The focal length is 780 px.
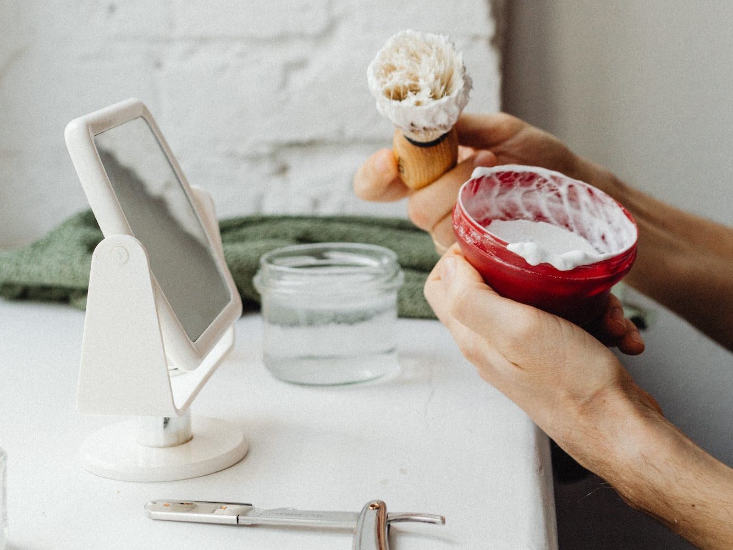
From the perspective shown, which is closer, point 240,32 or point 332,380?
point 332,380

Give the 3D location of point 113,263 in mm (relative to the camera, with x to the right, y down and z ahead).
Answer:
(-145, -7, 452)

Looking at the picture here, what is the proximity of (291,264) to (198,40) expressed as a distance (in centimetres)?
50

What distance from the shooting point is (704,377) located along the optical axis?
115 cm

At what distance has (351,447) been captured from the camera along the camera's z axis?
54 centimetres

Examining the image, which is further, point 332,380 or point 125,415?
point 332,380

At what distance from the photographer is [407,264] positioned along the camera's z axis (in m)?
0.91

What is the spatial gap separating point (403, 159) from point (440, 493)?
11.8 inches

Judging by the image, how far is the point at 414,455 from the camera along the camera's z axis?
1.74ft

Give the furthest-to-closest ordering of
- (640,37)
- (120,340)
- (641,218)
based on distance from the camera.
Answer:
(640,37)
(641,218)
(120,340)

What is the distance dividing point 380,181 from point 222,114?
48 cm

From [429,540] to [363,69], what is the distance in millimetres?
763

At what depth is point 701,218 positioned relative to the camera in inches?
35.6

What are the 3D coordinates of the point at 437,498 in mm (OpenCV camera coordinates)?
(43, 135, 473)

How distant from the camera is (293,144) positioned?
1122 mm

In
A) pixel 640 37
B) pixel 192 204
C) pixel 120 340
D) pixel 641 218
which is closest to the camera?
pixel 120 340

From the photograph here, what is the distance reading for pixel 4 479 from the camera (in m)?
0.41

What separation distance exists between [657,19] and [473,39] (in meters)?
0.26

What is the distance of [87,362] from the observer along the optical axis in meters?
0.47

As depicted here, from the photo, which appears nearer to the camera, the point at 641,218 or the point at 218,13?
the point at 641,218

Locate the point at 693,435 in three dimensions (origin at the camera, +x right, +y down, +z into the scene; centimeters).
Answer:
(44, 22, 105)

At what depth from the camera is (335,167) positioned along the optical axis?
3.67 ft

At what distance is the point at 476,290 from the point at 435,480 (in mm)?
123
